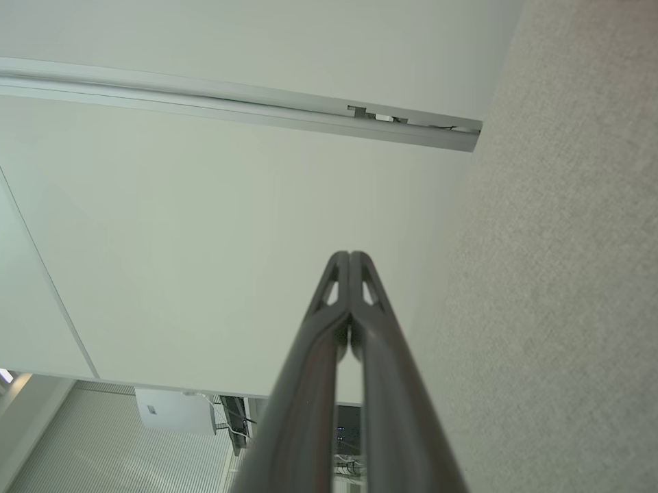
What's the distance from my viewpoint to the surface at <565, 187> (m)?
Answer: 0.190 metres or so.
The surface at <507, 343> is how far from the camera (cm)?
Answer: That's 23.3 centimetres.
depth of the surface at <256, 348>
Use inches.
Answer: Roughly 42.3 inches from the viewpoint.
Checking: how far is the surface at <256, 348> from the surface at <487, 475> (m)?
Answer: Close to 0.916 metres.
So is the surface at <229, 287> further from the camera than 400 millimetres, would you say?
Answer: Yes
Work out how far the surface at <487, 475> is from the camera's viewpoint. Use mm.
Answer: 240 millimetres.
